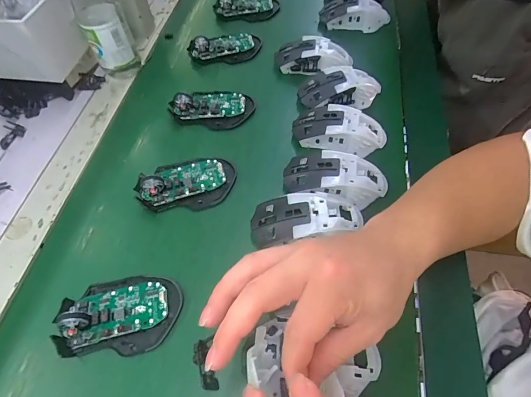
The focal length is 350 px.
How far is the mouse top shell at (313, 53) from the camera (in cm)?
53.5
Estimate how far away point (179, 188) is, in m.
0.411
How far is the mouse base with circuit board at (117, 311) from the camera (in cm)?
33.6
